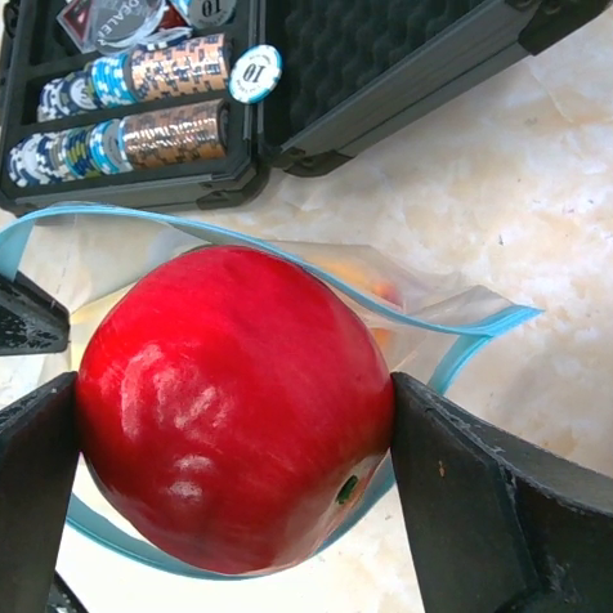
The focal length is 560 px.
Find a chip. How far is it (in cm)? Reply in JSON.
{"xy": [255, 72], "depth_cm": 36.1}
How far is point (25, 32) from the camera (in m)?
0.451
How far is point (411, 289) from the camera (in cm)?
35.7
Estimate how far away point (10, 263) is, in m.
0.169
